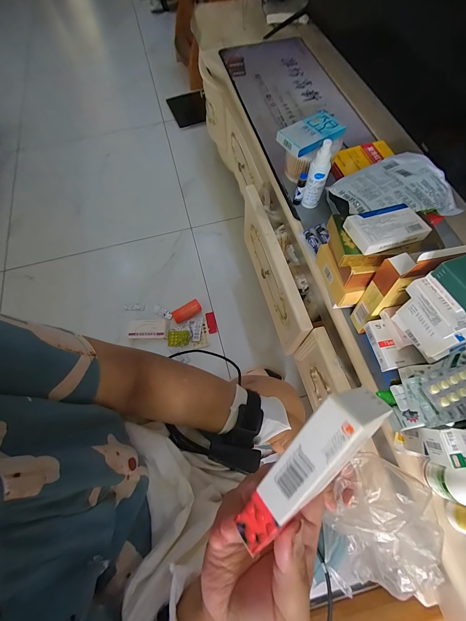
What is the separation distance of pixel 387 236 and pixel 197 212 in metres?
1.09

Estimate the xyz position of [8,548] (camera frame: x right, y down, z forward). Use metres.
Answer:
(-0.159, 0.168, 0.184)

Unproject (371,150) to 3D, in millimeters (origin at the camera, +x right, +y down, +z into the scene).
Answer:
(332, -383, 621)

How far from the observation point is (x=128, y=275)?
43.94 inches

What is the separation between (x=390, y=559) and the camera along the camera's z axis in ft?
1.00

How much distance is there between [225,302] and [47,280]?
76.1 centimetres

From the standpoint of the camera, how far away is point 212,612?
0.19m

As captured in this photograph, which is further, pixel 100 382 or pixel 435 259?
pixel 435 259

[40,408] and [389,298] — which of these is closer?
[40,408]

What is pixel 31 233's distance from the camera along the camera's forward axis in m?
1.31

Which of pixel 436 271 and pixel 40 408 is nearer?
pixel 40 408

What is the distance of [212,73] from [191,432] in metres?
1.11

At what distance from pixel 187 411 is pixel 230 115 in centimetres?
105.3

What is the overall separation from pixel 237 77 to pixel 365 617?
4.332 ft

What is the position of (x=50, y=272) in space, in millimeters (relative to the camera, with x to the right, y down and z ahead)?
(-775, -161, 1106)

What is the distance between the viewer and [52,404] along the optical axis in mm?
224

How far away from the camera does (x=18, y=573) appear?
0.19m

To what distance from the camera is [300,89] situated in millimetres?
785

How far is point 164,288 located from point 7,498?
95.3 centimetres

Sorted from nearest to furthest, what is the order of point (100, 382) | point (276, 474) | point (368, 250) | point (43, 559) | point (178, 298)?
point (276, 474) < point (43, 559) < point (100, 382) < point (368, 250) < point (178, 298)

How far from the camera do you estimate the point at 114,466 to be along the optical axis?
245 mm

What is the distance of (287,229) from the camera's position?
0.66 m

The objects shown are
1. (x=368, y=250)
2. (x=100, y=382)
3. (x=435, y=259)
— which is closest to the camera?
(x=100, y=382)
